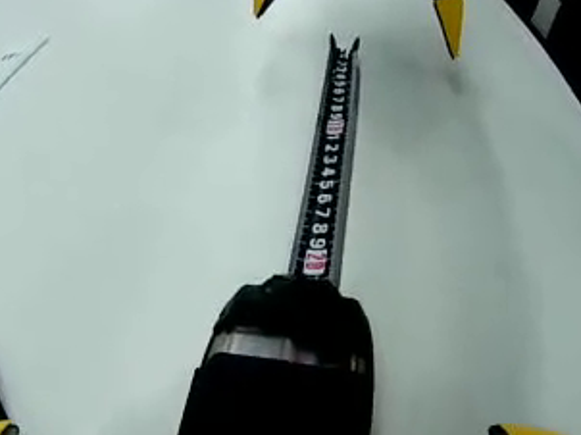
Operator: Say the depth of the point at (x=499, y=58).
Robot: 36.1 centimeters.
Operator: camera to the black tape measure case at (x=279, y=412) distance pls
Robot: 8.1 centimeters.
Operator: How much more distant than the point at (x=505, y=407) is the point at (x=551, y=83)?
Robot: 18.9 centimeters.
Operator: Check if the point at (x=172, y=345) is closer to camera than the point at (x=62, y=247).
Robot: Yes.
Operator: How far from the camera would you say the point at (x=20, y=301) is?
Robot: 17.8 centimeters.
Operator: the depth at the point at (x=545, y=268)?
Robot: 20.4 centimeters.
